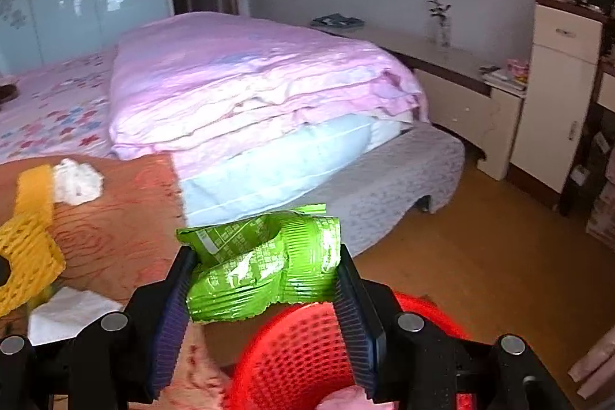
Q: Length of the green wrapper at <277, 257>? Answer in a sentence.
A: My estimate is 1.7 inches.
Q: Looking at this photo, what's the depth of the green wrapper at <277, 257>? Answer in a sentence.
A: It's about 3.8 inches away.
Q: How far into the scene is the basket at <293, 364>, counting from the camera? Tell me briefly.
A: About 12.6 inches from the camera.
